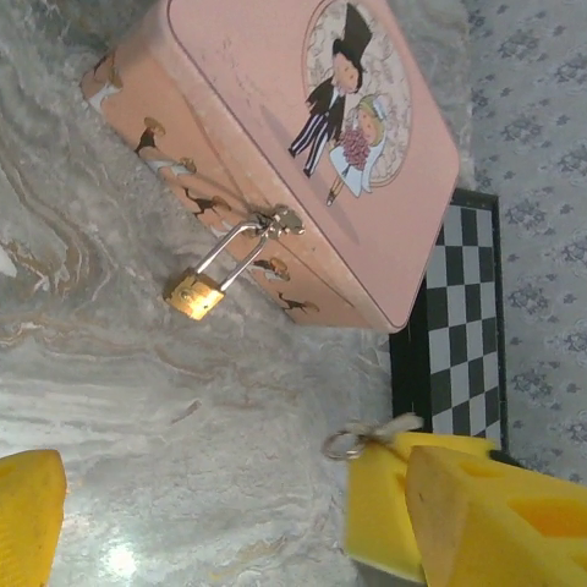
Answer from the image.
Prompt: Turning the image 90 degrees clockwise, in which half would the padlock land, top or bottom?
Response: Top

Prompt: Which half of the frame is the worse place to drop a tool that must not touch the padlock, right or left?
Response: Left

